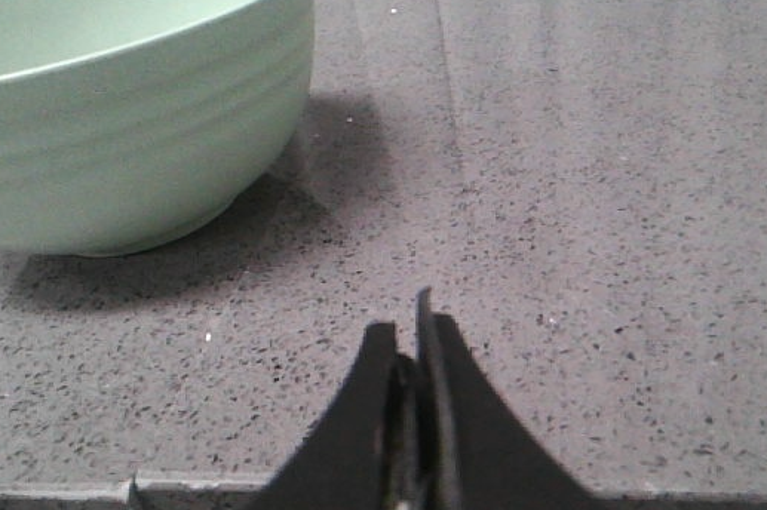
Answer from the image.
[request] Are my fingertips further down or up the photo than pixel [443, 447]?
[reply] Up.
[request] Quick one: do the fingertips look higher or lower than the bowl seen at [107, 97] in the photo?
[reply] Lower.
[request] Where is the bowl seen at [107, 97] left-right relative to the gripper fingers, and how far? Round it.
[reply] 4 in to the left.
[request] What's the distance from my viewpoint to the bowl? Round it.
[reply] About 9 in.
